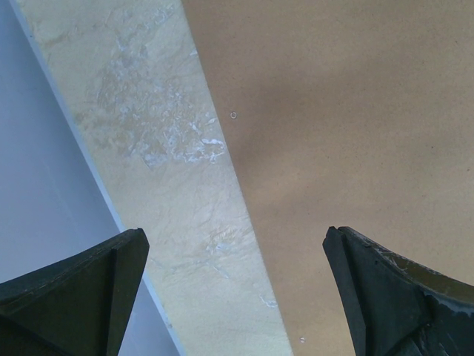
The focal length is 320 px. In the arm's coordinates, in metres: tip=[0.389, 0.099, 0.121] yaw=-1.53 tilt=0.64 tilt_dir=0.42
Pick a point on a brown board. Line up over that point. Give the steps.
Brown board: pixel (393, 96)
Spot straight below the gripper: (280, 181)
Offset right in the image ≈ 0.075 m
Offset up in the image ≈ 0.064 m
Image right, in the arm's axes = (cos(yaw), sin(yaw)) = (cos(-1.53), sin(-1.53)) = (0.041, -0.999)
Image up, in the arm's axes = (-sin(yaw), cos(yaw)) = (0.999, 0.041)
Move = offset right × image right + offset up × image up = 0.075 × (0.041, -0.999) + 0.064 × (0.999, 0.041) = (0.067, -0.072) m
New position = tip + move = (0.389, 0.099) + (0.067, -0.072) = (0.456, 0.027) m
Length of the move = √(0.067² + (-0.072)²) = 0.098 m
Lined up before moving (within 0.02 m)? 0.098 ≥ 0.02, so no
